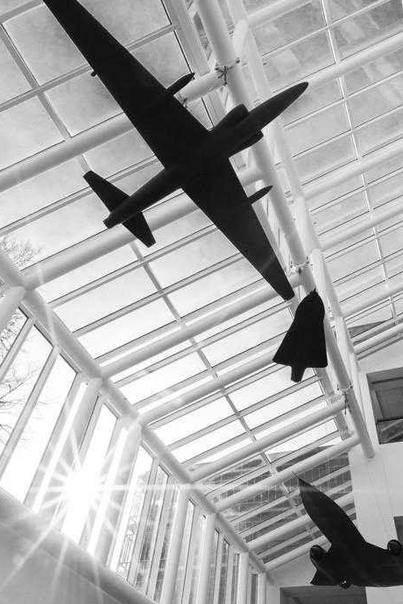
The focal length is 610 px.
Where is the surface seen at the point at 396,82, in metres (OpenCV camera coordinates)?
(5.00, -5.64, 15.31)

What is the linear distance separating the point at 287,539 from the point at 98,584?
12142mm

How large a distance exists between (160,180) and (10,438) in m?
5.97

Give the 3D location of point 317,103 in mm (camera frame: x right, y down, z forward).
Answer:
(2761, -4723, 14322)

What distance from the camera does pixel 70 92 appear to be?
970cm

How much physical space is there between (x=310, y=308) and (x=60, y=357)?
627 centimetres

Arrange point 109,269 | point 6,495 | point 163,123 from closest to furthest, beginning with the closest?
1. point 163,123
2. point 6,495
3. point 109,269

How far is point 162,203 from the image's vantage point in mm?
12172

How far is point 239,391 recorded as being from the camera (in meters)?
16.7

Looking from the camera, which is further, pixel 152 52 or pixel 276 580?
pixel 276 580

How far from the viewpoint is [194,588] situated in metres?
16.5

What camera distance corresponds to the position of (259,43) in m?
12.9

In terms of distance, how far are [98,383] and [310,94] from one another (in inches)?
318

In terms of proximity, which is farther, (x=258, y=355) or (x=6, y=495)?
(x=258, y=355)

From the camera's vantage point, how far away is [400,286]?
2068cm

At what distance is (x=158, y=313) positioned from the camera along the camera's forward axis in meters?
13.7

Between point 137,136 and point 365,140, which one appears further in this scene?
point 365,140

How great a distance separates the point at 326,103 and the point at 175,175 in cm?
913

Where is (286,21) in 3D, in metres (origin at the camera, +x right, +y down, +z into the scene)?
(1.77, -5.89, 12.62)

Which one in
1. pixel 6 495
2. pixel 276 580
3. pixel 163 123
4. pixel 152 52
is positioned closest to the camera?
pixel 163 123

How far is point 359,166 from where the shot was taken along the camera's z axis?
15180mm

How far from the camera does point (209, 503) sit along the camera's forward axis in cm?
1776

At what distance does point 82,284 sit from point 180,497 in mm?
7102
